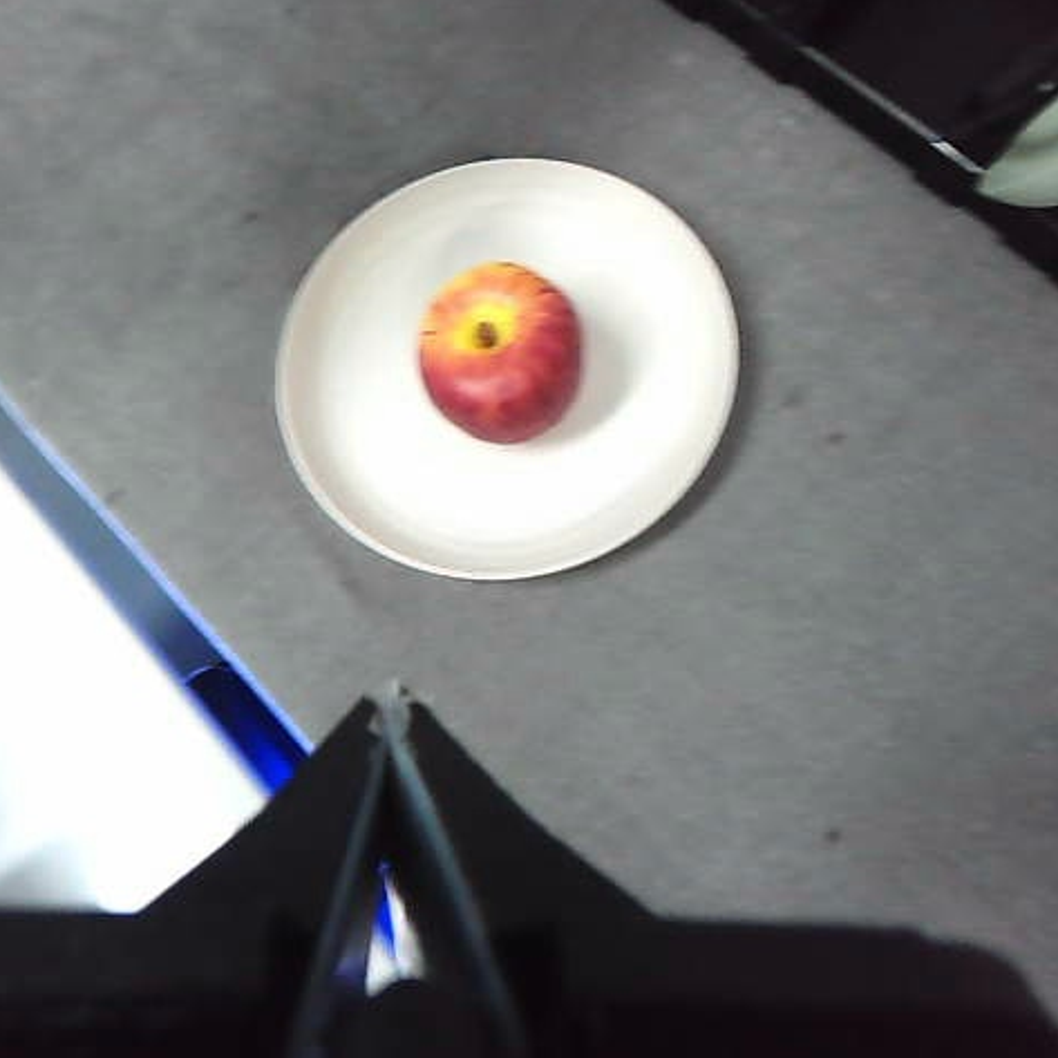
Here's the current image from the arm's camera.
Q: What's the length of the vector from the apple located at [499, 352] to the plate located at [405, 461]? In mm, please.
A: 78 mm
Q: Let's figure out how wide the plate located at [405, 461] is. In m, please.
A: 0.205 m
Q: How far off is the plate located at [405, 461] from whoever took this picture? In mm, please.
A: 460 mm
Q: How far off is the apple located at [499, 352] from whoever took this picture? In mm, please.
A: 405 mm
